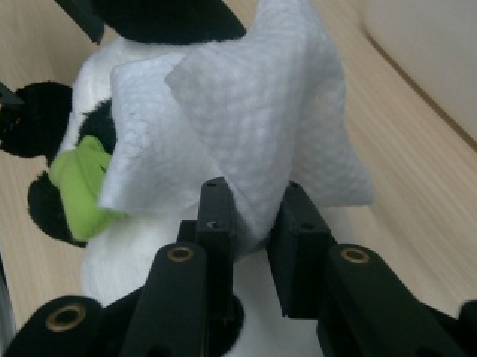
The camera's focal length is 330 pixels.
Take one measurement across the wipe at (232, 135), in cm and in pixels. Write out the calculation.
True size ≈ 7.9 cm
Endpoints: (103, 189), (344, 89)
Size in the image = √((344 − 103)² + (189 − 89)²) = 261 px
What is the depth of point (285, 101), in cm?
8.2
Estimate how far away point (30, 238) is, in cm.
25.1
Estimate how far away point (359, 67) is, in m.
0.259
